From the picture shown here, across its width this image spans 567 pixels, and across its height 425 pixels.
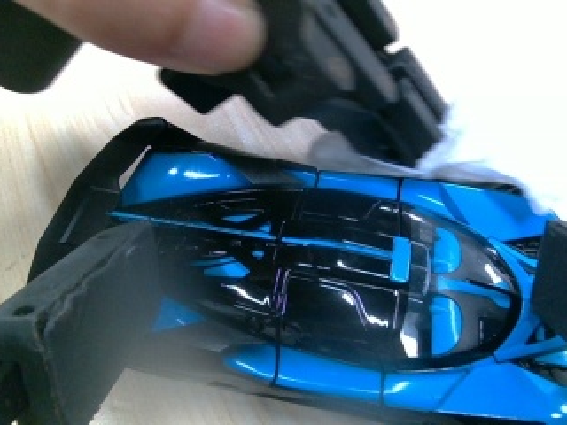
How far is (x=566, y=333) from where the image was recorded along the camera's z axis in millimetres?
71

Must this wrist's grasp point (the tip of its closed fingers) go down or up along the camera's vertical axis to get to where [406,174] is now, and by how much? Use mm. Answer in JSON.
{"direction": "up", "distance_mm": 18}

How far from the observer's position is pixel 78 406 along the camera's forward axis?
0.059 m

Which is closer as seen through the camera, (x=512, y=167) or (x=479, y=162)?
(x=479, y=162)

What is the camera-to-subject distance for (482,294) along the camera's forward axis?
93mm

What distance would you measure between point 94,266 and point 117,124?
0.396ft

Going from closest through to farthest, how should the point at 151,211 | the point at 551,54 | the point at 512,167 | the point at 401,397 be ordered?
the point at 401,397 → the point at 151,211 → the point at 512,167 → the point at 551,54

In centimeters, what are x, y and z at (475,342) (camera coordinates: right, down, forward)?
(4.5, 3.1, 8.7)

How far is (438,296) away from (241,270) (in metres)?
0.049

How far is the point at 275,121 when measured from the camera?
0.087 meters

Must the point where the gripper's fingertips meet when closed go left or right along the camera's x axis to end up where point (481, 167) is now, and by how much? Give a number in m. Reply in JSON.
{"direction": "right", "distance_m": 0.045}

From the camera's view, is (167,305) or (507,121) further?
(507,121)

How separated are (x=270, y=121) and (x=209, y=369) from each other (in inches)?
2.32

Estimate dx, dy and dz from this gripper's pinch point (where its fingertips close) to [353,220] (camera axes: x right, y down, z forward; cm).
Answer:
(0.1, -0.4, -1.6)

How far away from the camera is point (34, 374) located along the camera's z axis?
53 mm

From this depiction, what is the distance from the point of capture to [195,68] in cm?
7.0

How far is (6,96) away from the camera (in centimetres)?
18.6

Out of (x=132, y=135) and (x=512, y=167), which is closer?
(x=132, y=135)

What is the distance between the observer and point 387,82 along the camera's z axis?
96 mm

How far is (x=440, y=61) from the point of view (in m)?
0.174

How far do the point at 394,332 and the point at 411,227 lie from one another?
0.027 meters

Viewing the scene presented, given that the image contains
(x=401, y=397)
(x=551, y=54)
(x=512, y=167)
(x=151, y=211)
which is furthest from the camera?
(x=551, y=54)

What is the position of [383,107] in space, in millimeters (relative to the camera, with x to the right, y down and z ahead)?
(25, -27, 96)

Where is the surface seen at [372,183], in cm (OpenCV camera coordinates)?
(2.6, -0.9, 11.1)

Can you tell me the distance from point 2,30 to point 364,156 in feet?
0.360

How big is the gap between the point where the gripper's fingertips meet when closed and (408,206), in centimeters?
2.1

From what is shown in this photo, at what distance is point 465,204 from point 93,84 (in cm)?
17.1
